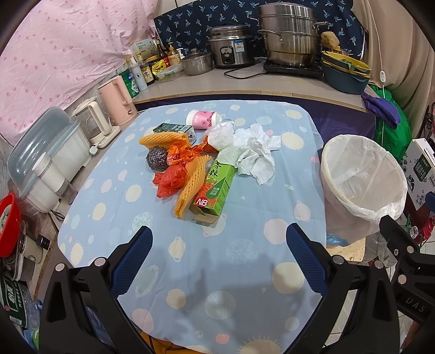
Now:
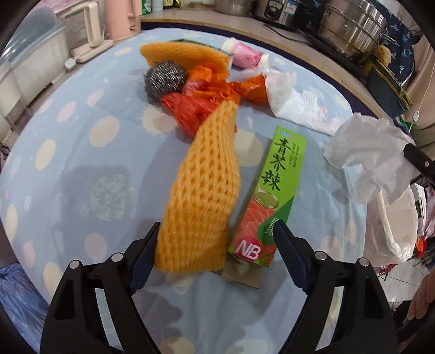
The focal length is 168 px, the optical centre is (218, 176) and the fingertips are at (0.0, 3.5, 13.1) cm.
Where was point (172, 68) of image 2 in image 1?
[158, 151]
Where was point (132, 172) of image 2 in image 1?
[151, 209]
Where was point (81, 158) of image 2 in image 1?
[123, 209]
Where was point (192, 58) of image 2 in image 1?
[167, 141]
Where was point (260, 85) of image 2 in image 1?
[206, 143]
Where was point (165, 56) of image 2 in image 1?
[153, 144]
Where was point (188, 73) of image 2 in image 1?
[167, 151]
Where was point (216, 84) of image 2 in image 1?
[183, 152]
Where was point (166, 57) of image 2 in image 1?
[154, 144]
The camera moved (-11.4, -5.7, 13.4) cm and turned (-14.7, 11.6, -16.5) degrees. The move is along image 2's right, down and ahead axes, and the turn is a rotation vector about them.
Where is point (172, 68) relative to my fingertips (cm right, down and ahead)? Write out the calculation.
In image 1: (158, 151)
Lens distortion: too large to triangulate
Estimated depth ≈ 17.0 cm
Right of the camera ≈ -5.6 cm
Down from the camera ≈ -13.3 cm
From the fingertips = (right, down, depth) − fingertips = (-5.6, -13.3, 17.0) − (0.0, 3.5, 13.1) = (-5.6, -16.8, 3.9) cm
Between the fingers? no
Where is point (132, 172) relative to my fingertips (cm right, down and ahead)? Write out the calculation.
In image 1: (151, 209)
Lens distortion: too large to triangulate
Estimated depth ≈ 15.9 cm
Right of the camera ≈ -8.9 cm
Down from the camera ≈ -0.5 cm
From the fingertips = (right, down, depth) − fingertips = (-8.9, -0.5, 15.9) − (0.0, 3.5, 13.1) = (-8.9, -4.0, 2.8) cm
Between the fingers? no
